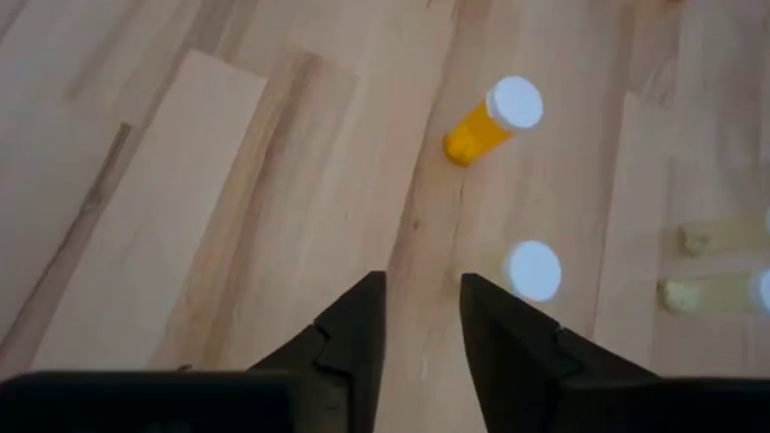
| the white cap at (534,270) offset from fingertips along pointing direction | 6.6 cm |
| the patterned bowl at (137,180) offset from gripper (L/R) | No patterned bowl in this image |
